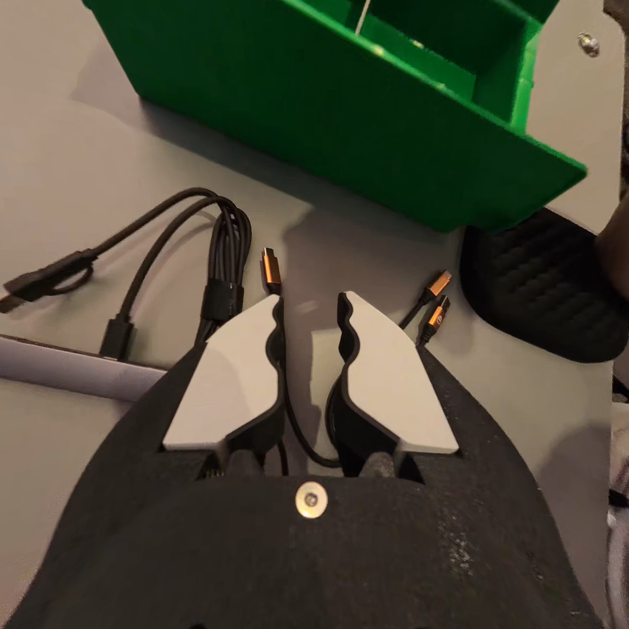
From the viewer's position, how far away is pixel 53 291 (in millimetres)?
151

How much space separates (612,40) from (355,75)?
508mm

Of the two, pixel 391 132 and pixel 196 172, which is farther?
pixel 196 172

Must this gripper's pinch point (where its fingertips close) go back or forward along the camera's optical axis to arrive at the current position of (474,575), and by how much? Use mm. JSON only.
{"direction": "back", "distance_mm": 103}

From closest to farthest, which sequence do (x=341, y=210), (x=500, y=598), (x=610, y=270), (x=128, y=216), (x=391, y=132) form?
(x=500, y=598) < (x=391, y=132) < (x=128, y=216) < (x=341, y=210) < (x=610, y=270)

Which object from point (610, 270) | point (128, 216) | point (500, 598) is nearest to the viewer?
point (500, 598)

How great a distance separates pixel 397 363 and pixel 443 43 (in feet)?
1.12

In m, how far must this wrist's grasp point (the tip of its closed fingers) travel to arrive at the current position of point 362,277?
0.08

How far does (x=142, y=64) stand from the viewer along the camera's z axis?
6.30 inches

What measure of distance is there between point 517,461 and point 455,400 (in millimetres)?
18

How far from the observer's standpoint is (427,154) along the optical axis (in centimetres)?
15.7

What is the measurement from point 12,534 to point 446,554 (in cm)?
21.4

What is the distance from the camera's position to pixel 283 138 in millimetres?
184

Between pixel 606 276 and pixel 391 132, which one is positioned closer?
pixel 391 132

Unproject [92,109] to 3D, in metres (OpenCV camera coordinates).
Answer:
(-0.151, -0.139, 0.180)

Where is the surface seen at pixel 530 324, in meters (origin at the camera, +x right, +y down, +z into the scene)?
(0.182, 0.008, 0.223)

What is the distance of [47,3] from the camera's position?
7.21 inches

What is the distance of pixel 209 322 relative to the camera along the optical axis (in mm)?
167

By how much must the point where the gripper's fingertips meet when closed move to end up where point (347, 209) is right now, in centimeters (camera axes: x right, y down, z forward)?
(2.8, -7.8, 7.3)

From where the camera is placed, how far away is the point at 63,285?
0.16 m

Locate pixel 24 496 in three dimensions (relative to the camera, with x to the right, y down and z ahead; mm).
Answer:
(-154, 97, 140)

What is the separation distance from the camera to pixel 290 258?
0.649 feet

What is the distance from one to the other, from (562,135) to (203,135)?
381 mm

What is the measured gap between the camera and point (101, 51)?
187 millimetres

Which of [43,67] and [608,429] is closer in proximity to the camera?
[43,67]

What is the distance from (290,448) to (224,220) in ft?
0.52

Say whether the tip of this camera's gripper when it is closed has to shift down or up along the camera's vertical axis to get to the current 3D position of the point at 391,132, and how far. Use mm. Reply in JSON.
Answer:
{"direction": "up", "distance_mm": 95}
